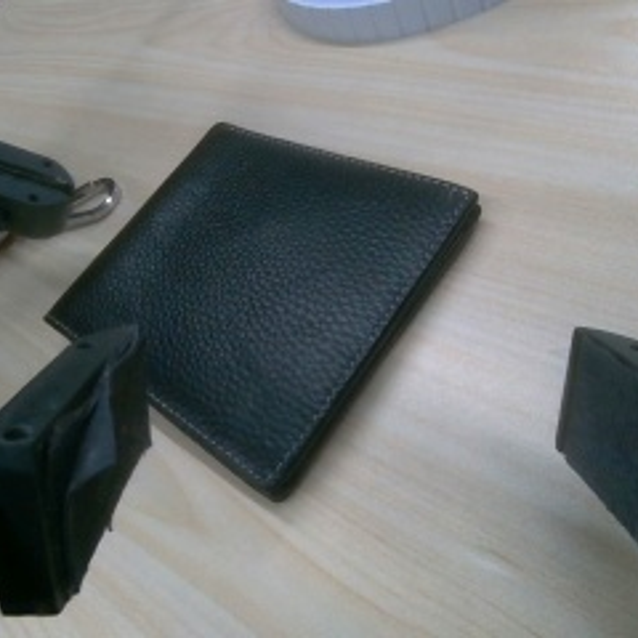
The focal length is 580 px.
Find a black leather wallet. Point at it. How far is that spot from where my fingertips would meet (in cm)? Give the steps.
Where the fingertips would meet: at (344, 363), depth ~ 11.2 cm
Black leather wallet: at (275, 261), depth ~ 17.7 cm
Forward = object depth - fingertip depth = 17.7 - 11.2 = 6.5 cm
Right of the fingertips ~ -1.6 cm
Down from the fingertips ~ -2.6 cm
Distance = sqrt(forward**2 + right**2 + down**2) = sqrt(6.5**2 + (-1.6)**2 + (-2.6)**2) = 7.2 cm
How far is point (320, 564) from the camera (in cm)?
13.5
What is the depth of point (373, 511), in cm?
13.7
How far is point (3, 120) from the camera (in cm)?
35.0
